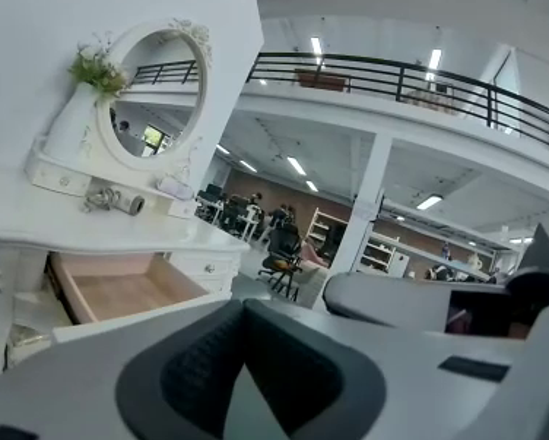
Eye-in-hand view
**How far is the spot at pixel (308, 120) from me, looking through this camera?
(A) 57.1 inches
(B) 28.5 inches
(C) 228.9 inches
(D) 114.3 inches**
D

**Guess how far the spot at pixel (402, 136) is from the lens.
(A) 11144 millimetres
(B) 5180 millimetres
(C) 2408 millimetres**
C

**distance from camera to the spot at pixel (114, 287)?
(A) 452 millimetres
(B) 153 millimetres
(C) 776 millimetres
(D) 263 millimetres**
A

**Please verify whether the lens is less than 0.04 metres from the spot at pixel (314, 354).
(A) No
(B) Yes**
A

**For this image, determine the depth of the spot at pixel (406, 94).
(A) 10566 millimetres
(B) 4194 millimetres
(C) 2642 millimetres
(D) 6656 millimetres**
C

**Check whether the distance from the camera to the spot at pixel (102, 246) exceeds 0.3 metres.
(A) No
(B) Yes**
B

